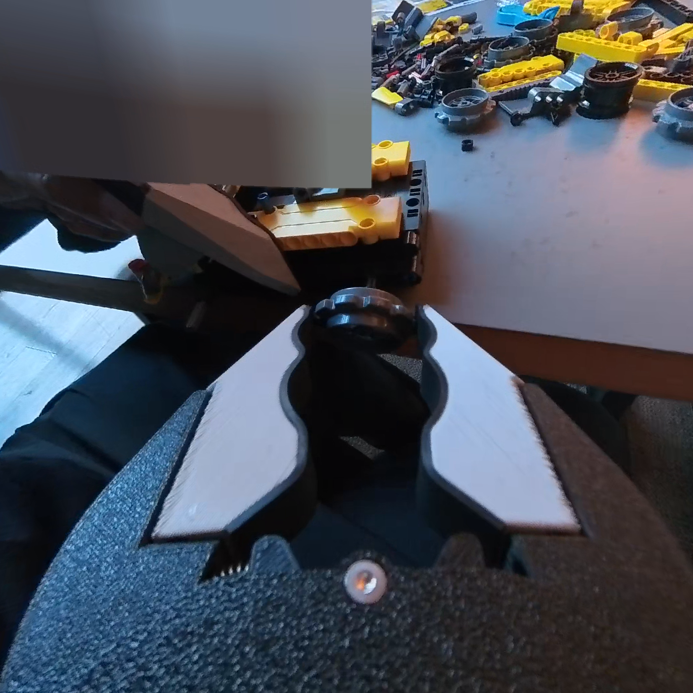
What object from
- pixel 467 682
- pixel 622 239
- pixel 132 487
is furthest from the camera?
pixel 622 239

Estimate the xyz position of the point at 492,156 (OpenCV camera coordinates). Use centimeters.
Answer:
(9.2, -11.6, 22.0)

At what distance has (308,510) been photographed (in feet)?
0.254

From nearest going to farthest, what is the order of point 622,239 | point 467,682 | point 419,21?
1. point 467,682
2. point 622,239
3. point 419,21

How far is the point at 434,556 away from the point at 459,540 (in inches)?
6.22

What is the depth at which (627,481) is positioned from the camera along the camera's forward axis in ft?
0.220

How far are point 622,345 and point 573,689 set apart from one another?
122 millimetres

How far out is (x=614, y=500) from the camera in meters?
0.064

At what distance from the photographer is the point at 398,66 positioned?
0.332 m

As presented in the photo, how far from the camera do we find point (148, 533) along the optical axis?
0.064 m

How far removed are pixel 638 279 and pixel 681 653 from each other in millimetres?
141

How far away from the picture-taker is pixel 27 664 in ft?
0.163

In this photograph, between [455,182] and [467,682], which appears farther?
[455,182]

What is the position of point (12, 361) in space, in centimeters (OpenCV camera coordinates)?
(-113.6, 5.2, 135.0)

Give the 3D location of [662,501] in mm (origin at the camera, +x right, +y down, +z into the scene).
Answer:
(587, 286, 637)

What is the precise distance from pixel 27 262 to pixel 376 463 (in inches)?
10.73

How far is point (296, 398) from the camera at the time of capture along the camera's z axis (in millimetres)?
102

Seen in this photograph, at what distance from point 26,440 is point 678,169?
44.5cm

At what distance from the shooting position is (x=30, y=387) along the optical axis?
1.241 m

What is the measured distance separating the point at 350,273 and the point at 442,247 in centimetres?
5.2

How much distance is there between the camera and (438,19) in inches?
14.81
